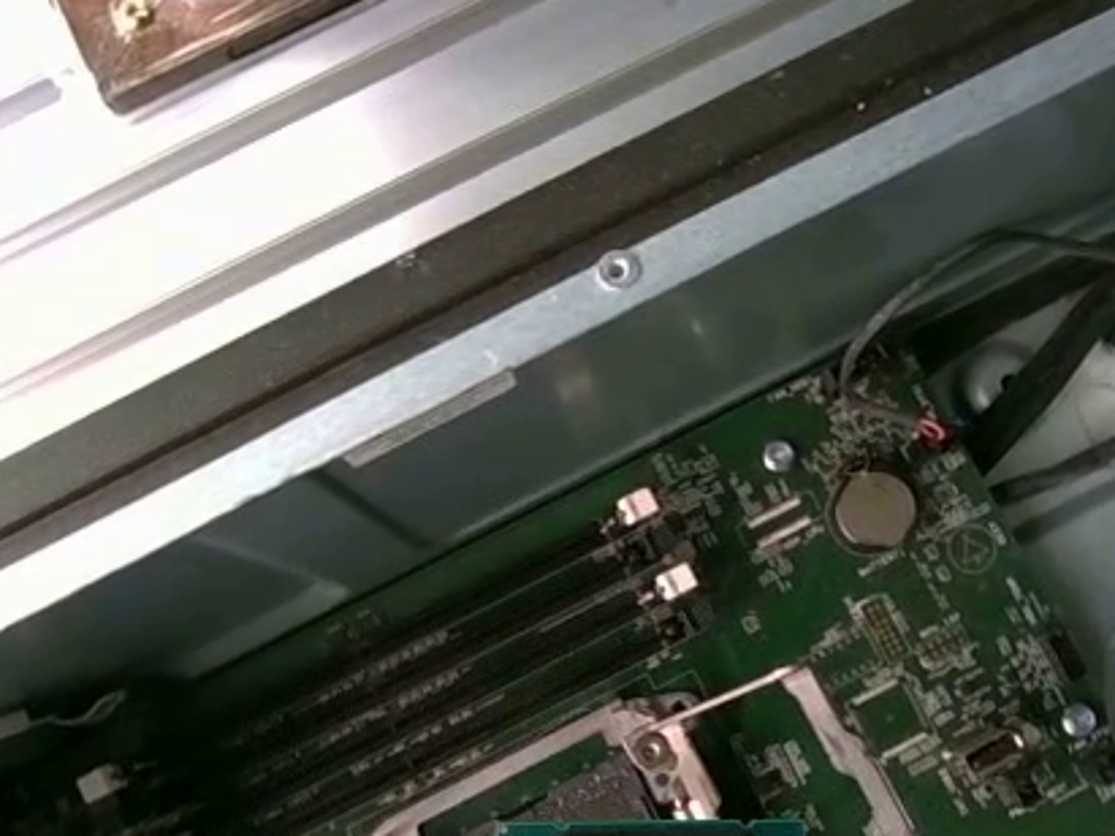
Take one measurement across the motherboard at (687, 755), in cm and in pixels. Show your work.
Actual span ≈ 28.3 cm
Edge pixels: (5, 783), (1111, 738)
Span in pixels = √((1111 - 5)² + (783 - 738)²) = 1107 px
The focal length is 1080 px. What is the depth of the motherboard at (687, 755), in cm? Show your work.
Depth = focal length · actual span / span in pixels = 1080 · 28.3 / 1107 = 27.6 cm
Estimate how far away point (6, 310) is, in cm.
29.9
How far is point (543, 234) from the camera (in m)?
0.130
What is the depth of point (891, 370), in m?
0.279
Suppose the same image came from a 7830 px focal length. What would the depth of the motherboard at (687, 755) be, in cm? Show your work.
Depth = focal length · actual span / span in pixels = 7830 · 28.3 / 1107 = 200.2 cm
